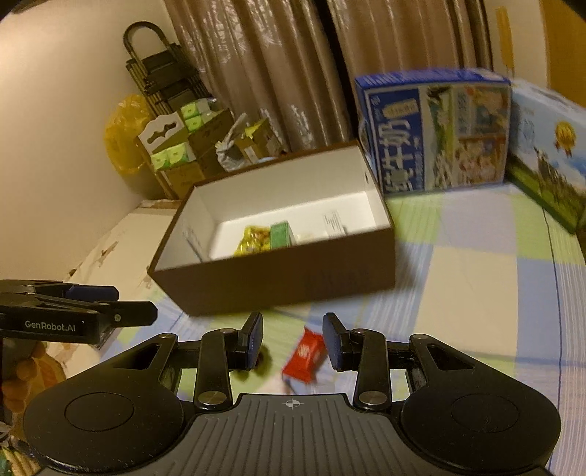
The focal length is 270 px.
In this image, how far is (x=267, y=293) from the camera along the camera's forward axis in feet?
1.23

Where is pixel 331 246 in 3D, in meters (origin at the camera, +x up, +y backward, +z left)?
(0.008, -0.303, -0.045)

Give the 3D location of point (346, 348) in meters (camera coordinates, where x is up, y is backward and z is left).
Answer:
(-0.034, -0.094, -0.020)

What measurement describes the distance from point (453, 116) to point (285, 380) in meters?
0.47

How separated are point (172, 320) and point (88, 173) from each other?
56.91 inches

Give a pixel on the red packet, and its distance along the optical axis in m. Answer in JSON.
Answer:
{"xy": [304, 353], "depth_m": 0.312}

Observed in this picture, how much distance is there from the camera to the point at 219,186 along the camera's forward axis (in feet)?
1.72

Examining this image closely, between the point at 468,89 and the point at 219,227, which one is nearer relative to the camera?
the point at 468,89

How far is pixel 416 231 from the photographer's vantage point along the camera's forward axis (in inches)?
16.45

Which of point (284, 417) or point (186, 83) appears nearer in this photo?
point (284, 417)

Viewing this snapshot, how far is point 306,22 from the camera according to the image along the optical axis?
1.08 metres

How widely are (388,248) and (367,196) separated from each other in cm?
23.4

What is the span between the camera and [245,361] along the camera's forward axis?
3.73 inches

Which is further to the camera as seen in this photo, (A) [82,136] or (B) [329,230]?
(A) [82,136]

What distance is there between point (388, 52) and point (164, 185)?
1.40 m

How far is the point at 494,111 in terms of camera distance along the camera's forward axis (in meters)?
0.32

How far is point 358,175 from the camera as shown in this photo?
1.628 feet

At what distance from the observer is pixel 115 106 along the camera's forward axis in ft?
4.17
